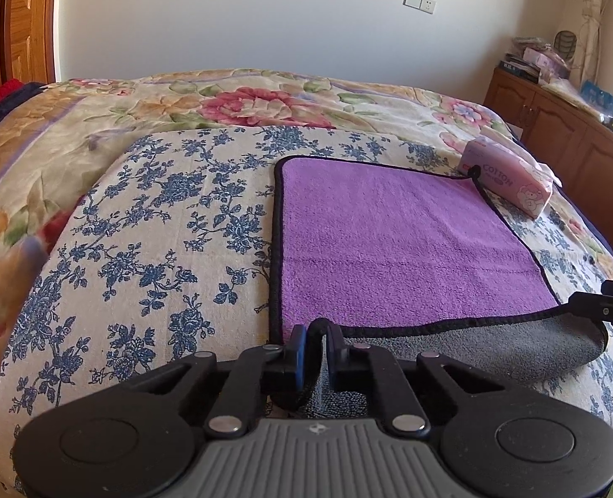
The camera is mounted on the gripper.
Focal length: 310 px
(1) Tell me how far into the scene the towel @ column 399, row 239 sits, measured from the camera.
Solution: 256 millimetres
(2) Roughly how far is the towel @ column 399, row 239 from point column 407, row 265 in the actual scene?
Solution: 32 millimetres
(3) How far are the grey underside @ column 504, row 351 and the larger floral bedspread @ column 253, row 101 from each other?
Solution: 588 millimetres
